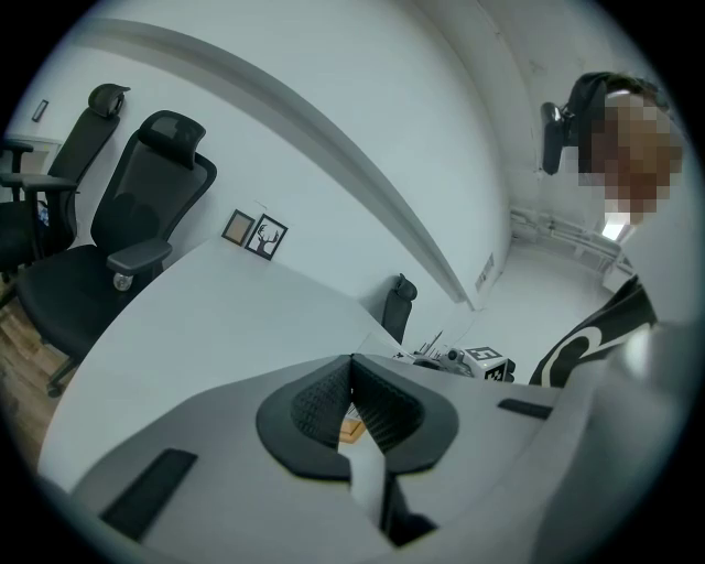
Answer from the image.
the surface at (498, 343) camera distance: 2023 mm.
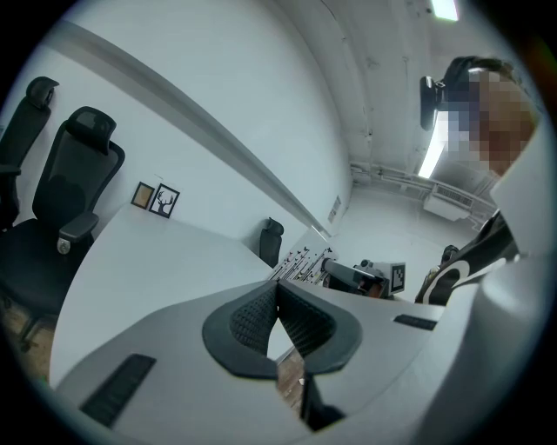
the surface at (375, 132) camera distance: 1642 mm.
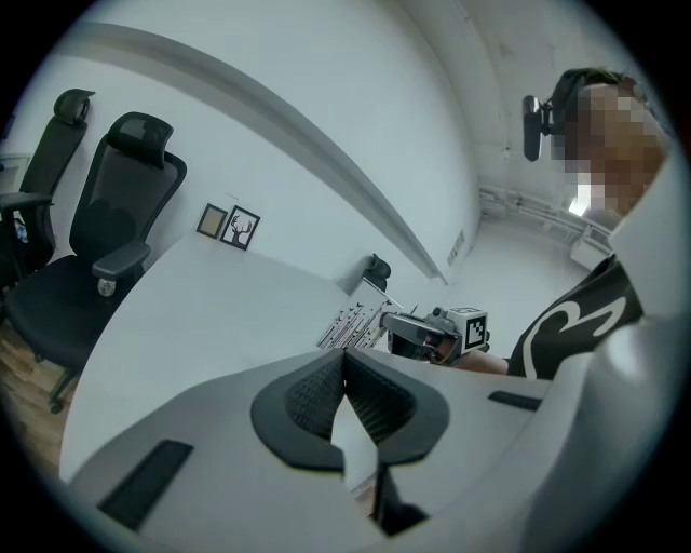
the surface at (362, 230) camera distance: 1232 mm.
